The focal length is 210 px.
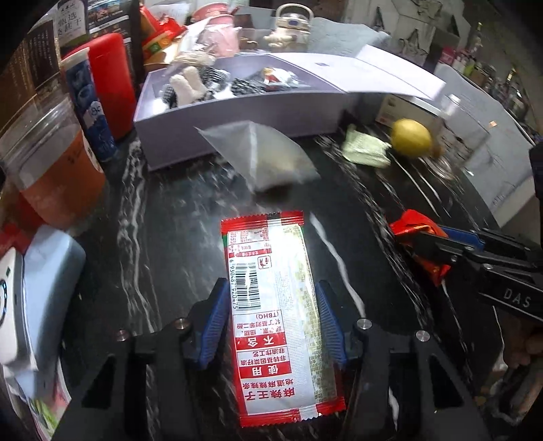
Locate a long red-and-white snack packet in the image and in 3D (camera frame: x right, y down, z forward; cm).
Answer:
(275, 305), at (0.3, 4.3, 11.0)

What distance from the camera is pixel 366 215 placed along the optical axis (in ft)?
0.56

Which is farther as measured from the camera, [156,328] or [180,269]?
[180,269]

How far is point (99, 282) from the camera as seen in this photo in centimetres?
11.5

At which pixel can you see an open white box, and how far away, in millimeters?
(237, 112), 170 millimeters

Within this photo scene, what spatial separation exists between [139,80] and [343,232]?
411mm

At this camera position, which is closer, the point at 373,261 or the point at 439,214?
the point at 373,261

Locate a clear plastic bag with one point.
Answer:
(267, 159)

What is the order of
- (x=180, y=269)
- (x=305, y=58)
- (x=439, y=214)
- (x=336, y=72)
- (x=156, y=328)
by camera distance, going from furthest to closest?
1. (x=305, y=58)
2. (x=336, y=72)
3. (x=439, y=214)
4. (x=180, y=269)
5. (x=156, y=328)

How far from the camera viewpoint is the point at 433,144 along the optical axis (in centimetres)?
21.1

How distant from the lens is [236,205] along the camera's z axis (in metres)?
0.16

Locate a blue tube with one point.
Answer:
(89, 105)

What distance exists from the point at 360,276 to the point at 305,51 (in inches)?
23.05

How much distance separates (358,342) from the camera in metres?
0.07

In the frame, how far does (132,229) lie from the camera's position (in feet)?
0.47

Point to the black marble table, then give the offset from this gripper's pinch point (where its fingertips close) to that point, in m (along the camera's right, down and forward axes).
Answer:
(169,237), offset (-0.075, -0.028, 0.012)

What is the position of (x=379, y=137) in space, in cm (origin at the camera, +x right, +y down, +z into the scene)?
(15.9, -13.3, 25.2)

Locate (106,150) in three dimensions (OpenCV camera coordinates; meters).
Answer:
(-0.194, -0.094, 0.176)

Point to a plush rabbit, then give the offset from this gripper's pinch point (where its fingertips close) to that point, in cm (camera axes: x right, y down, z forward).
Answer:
(186, 85), offset (-10.6, -21.7, 7.1)

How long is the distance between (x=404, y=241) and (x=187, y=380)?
0.17m

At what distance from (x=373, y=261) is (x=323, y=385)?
3.89 inches

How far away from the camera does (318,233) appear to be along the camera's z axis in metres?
0.15

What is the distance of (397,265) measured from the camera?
0.14m
